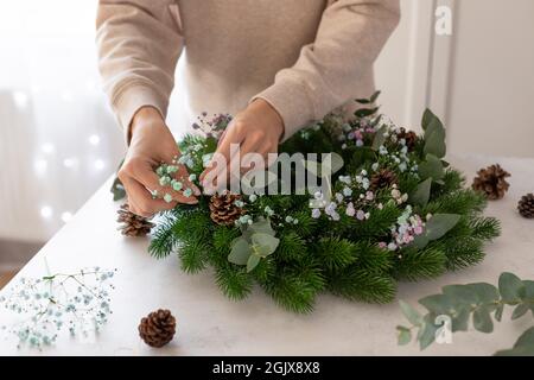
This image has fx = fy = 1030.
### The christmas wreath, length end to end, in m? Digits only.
0.42

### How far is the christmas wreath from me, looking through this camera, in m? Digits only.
1.27

